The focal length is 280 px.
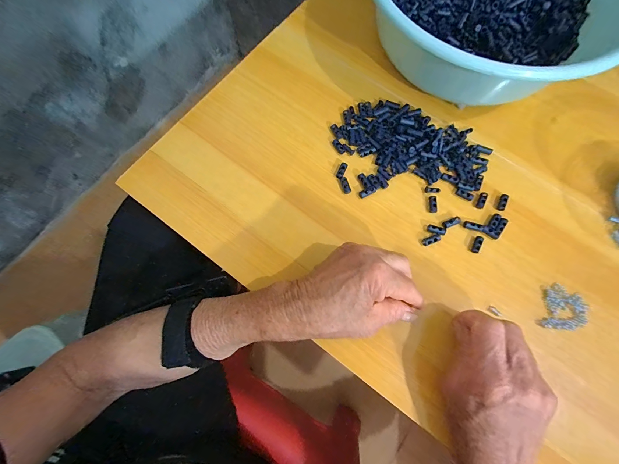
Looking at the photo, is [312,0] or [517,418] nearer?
[517,418]

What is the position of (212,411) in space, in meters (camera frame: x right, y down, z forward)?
(-0.129, 0.240, 0.371)

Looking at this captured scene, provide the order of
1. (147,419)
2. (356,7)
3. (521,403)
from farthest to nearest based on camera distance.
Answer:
(356,7), (147,419), (521,403)

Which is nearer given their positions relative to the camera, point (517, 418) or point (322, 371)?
point (517, 418)

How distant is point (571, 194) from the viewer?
1.048 ft

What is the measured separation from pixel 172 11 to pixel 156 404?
2.955 ft

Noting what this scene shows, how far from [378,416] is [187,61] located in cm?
112.4

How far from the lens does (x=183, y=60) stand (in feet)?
2.73

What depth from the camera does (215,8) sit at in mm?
801

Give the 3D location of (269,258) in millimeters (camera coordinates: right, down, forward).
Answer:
(-43, 28, 296)

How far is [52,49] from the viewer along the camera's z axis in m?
0.56

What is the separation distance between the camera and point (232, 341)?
0.779ft

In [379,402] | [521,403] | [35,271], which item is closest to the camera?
[521,403]

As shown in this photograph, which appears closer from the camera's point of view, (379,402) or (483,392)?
(483,392)

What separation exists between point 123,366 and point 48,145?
2.370 feet

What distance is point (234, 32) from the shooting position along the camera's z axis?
2.864 feet

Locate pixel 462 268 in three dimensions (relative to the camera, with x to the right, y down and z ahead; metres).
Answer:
(0.163, 0.039, 0.296)

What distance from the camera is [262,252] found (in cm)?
29.9

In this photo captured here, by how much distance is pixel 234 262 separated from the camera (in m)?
0.29

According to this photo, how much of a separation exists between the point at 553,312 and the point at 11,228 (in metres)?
1.18

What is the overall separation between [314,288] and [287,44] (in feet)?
1.09

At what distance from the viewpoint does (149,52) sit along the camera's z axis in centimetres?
75.0

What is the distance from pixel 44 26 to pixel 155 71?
289 millimetres
